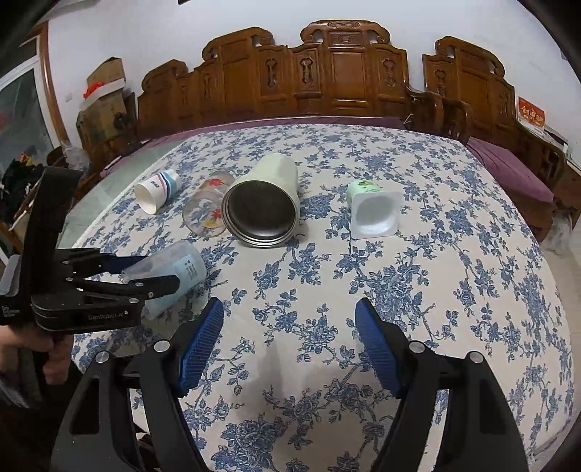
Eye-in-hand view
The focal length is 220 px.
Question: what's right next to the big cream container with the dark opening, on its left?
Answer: A clear glass with a reddish design is lying just to its left.

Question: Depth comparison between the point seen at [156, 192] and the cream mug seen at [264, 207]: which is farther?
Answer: Of the point seen at [156, 192] and the cream mug seen at [264, 207], the one with the larger depth is the point seen at [156, 192].

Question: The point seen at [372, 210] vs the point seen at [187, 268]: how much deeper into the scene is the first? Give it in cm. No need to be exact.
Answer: The camera's distance to the point seen at [372, 210] is greater than its distance to the point seen at [187, 268] by 4 centimeters.

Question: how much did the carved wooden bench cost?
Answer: can't tell from a photo

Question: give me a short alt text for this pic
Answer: Containers lying on a floral-covered table, gripper in front

